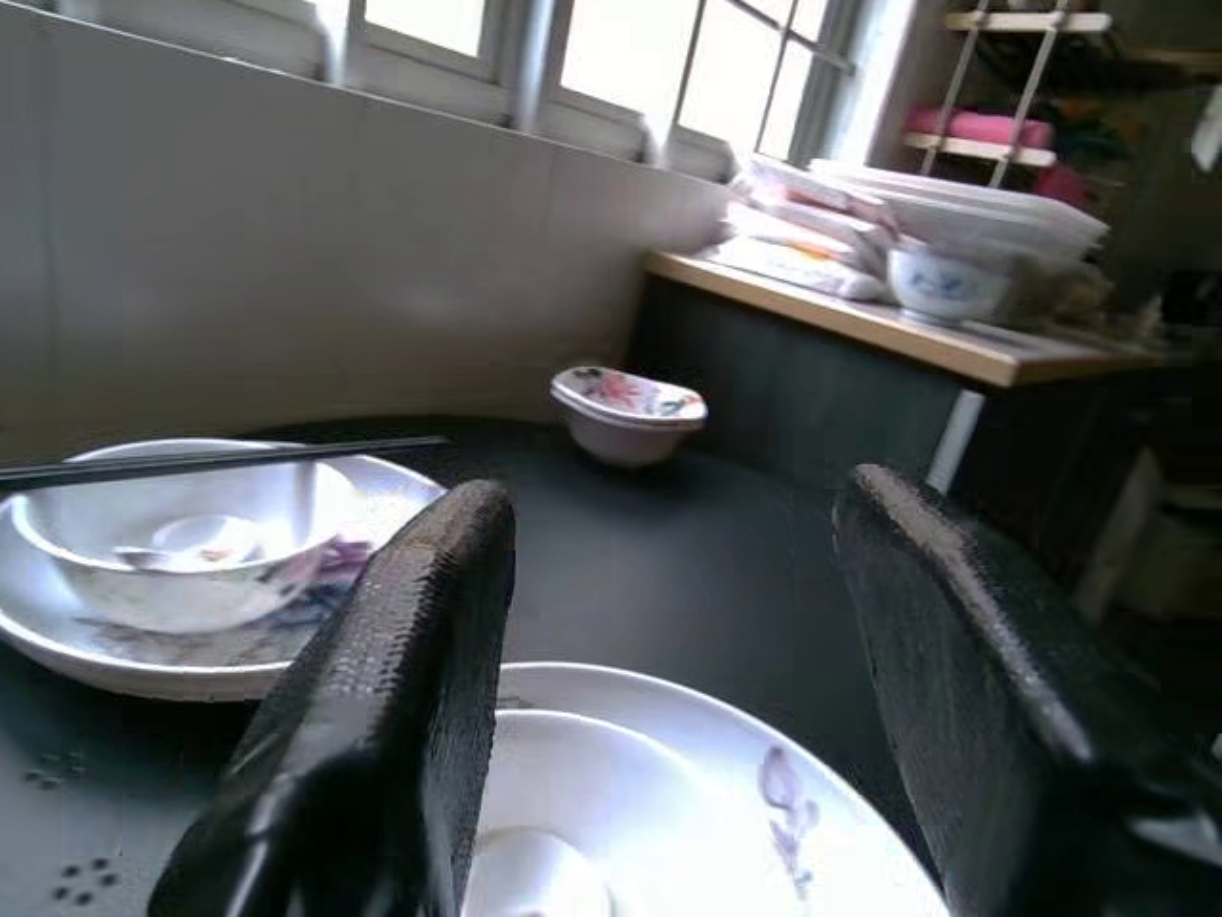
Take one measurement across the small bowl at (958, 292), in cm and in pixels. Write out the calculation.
Physical span ≈ 10.1 cm
Edges: (889, 275), (1000, 303)
Span in pixels = √((1000 - 889)² + (303 - 275)²) = 114 px
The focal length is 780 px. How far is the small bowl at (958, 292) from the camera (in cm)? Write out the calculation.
Depth = focal length × physical span / span in pixels = 780 × 10.1 / 114 = 69.1 cm
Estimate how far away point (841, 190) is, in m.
0.789
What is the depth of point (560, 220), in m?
0.718
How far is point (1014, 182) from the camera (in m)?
1.002
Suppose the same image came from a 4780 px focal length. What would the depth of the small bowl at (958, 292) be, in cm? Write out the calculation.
Depth = focal length × physical span / span in pixels = 4780 × 10.1 / 114 = 423.5 cm
